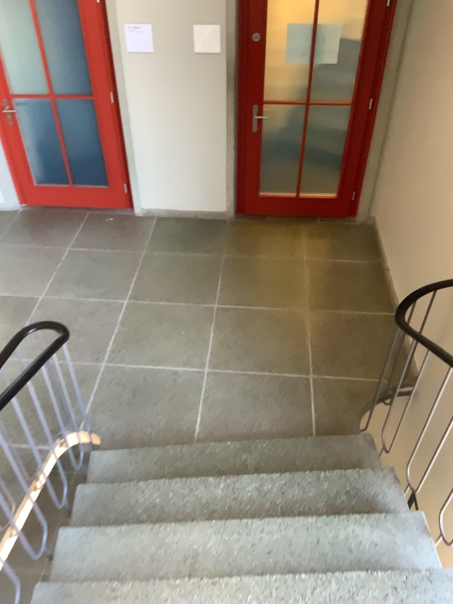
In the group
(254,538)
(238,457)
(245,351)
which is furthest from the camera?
(245,351)

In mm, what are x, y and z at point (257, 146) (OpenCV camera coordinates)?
(284, -1337, 4539)

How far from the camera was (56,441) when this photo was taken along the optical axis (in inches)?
113

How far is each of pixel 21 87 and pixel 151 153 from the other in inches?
48.7

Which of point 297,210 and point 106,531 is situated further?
point 297,210

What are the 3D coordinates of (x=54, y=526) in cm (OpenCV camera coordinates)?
(-76, 102, 224)

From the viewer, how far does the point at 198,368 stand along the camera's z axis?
353 cm

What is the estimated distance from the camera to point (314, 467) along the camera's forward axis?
2.71 m

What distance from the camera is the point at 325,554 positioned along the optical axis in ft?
6.89

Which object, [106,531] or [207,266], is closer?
[106,531]

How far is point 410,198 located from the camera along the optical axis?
366cm

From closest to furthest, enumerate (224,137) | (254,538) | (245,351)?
(254,538), (245,351), (224,137)

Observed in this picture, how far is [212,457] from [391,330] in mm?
1719

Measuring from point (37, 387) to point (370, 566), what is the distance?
87.8 inches

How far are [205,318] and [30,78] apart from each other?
2607 millimetres

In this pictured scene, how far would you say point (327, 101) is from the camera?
4289 mm

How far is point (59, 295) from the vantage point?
13.5ft

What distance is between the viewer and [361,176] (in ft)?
15.3

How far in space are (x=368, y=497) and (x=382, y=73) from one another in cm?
323

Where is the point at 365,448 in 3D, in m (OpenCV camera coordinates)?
(0.79, 0.86, 2.86)

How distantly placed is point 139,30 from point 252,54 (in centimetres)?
91

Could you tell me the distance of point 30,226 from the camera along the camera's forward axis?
492 centimetres

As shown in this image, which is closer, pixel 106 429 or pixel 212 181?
pixel 106 429
